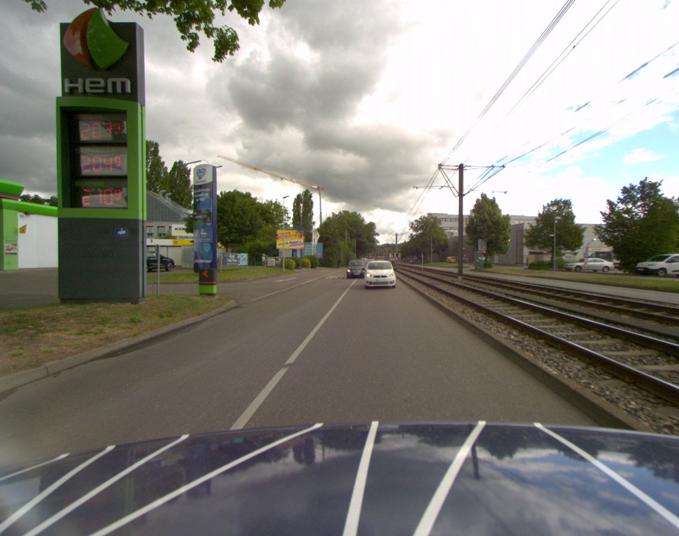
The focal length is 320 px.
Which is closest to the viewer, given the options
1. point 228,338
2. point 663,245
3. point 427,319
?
point 228,338

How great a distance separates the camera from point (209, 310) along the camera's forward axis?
1008cm

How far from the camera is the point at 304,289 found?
18.2m

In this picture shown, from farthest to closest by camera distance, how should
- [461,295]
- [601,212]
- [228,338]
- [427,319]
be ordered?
[601,212] → [461,295] → [427,319] → [228,338]

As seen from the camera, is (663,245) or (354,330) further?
(663,245)

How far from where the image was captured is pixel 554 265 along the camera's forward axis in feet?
122

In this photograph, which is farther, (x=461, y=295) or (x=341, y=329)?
(x=461, y=295)

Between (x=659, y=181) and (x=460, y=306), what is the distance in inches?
1060

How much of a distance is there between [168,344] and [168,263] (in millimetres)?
22167

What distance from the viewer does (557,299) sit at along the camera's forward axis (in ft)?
38.6

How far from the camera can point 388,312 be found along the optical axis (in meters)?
9.62

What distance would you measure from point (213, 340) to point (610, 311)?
33.0 feet

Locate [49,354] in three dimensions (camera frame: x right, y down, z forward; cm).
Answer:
(-457, 139, 568)

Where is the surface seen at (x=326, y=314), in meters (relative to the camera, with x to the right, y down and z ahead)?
(-0.33, 1.45, 10.01)

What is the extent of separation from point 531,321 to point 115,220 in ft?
36.4

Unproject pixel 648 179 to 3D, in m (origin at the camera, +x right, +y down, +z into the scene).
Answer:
(26.09, -7.42, 23.62)

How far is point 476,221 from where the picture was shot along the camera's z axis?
1770 inches

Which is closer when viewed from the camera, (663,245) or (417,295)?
(417,295)

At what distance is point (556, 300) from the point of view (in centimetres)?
1035

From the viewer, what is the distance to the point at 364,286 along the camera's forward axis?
18.9 m

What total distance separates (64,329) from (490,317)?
9.01 metres

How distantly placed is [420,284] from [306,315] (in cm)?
986

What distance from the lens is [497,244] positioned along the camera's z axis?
1803 inches
